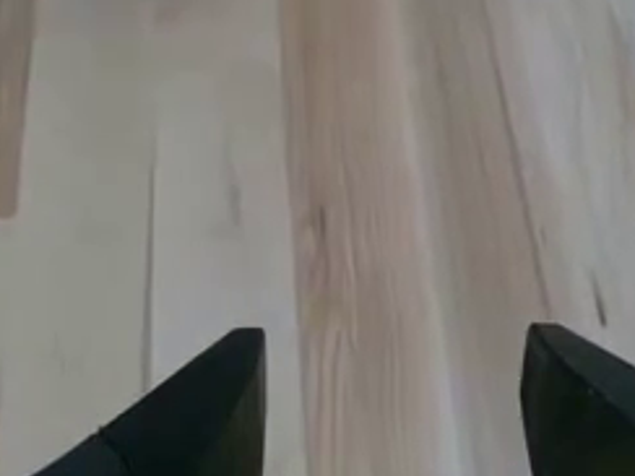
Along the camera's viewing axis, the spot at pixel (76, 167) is 281 millimetres out.
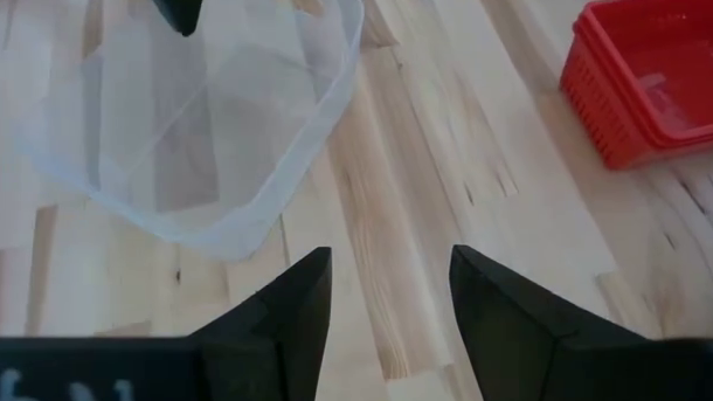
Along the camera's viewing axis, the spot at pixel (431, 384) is 234 millimetres out.
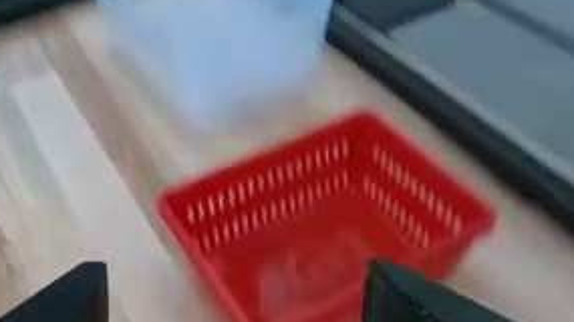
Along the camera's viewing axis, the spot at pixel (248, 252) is 417 millimetres out.
